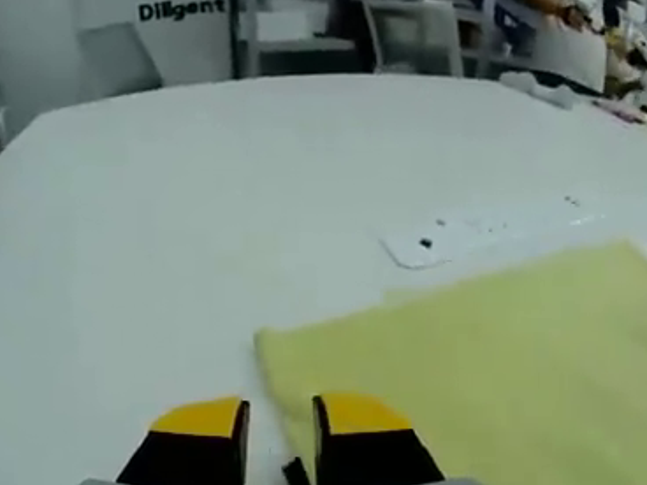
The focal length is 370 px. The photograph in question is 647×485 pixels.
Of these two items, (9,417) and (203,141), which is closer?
(9,417)

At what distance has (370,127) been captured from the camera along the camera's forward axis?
0.483m

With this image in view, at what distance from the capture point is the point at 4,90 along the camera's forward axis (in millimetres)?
1357

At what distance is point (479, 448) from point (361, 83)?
2.292 feet

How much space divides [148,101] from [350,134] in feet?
1.301

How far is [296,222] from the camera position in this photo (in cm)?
29.0

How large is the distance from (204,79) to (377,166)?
2.116 meters

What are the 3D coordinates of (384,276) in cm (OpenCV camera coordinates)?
(4.0, 2.3, 24.5)

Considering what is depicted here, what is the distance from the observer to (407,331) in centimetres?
20.3

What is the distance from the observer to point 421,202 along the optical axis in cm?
32.5

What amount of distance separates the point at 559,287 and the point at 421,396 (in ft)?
0.490

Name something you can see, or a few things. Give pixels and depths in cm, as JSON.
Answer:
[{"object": "yellow garment", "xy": [517, 382], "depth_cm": 17.1}]

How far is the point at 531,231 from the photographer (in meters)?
0.299

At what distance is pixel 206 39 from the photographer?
1969mm

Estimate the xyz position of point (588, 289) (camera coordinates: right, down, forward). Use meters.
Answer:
(0.205, 0.037, 0.233)

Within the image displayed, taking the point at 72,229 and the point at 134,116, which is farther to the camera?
the point at 134,116

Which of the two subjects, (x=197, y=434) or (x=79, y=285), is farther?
(x=79, y=285)

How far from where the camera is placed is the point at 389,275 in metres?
0.246
